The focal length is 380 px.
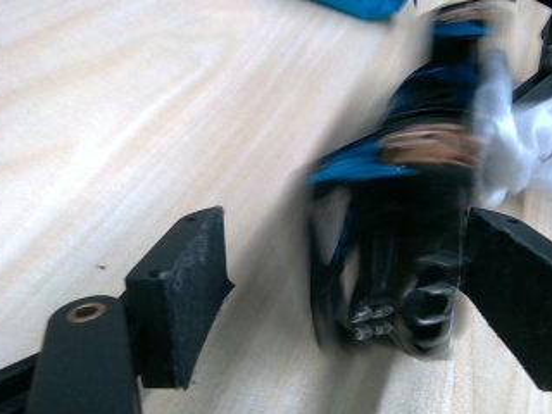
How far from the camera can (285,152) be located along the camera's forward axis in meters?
0.16

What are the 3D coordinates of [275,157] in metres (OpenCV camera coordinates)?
(0.000, -0.020, 0.157)

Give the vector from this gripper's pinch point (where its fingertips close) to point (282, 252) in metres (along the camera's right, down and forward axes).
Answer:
(-0.018, 0.009, 0.020)

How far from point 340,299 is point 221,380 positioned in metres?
0.04

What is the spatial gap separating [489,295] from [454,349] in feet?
0.17

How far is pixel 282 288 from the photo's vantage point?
4.89 inches

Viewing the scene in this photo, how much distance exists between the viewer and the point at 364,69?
0.21 m

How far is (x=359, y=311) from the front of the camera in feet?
0.27

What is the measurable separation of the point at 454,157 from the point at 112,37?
0.531 feet

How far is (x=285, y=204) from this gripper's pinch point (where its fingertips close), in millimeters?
38

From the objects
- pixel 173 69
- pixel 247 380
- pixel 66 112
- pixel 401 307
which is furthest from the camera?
pixel 173 69

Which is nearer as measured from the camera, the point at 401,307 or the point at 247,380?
the point at 401,307

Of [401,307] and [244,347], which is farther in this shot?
[244,347]

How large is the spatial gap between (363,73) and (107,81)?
0.425ft

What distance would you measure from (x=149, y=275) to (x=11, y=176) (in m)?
0.09

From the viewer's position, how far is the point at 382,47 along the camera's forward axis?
23.0cm

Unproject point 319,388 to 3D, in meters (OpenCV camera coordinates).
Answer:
(0.013, 0.053, 0.109)

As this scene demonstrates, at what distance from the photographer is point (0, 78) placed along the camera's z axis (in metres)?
0.15

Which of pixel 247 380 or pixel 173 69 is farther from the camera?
pixel 173 69

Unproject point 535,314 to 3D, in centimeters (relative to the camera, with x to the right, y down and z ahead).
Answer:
(5.1, 2.1, 6.8)

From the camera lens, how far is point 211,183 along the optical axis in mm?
143

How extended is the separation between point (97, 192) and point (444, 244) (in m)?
0.11

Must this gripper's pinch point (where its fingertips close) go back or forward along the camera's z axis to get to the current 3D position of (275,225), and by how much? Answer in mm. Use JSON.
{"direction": "forward", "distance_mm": 26}

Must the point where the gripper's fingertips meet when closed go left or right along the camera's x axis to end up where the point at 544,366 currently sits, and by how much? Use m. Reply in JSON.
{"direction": "right", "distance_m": 0.030}

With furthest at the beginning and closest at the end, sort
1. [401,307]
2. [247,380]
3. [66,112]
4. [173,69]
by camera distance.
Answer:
[173,69], [66,112], [247,380], [401,307]

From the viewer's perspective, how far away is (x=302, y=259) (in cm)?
13.2

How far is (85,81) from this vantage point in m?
0.16
